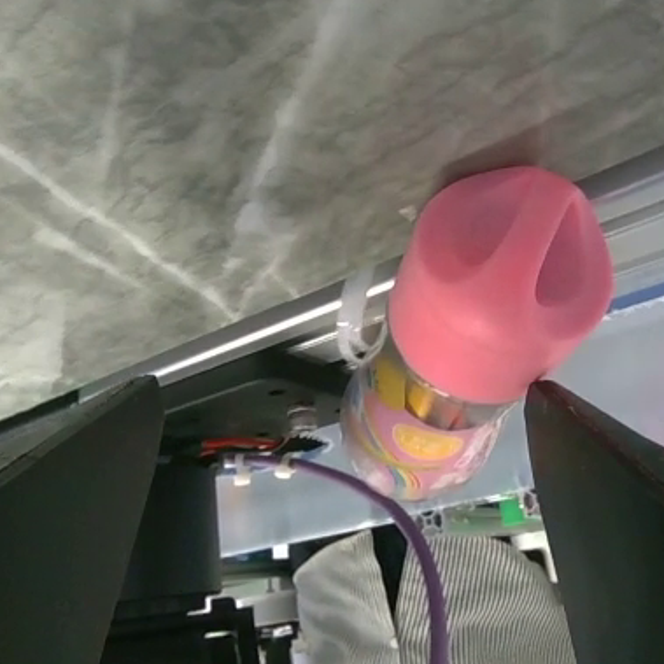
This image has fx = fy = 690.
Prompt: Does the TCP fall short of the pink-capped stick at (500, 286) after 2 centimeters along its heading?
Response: No

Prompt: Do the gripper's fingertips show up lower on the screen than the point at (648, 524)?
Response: No

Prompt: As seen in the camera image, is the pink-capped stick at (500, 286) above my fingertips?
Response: Yes

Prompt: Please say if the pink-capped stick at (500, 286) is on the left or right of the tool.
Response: Right!

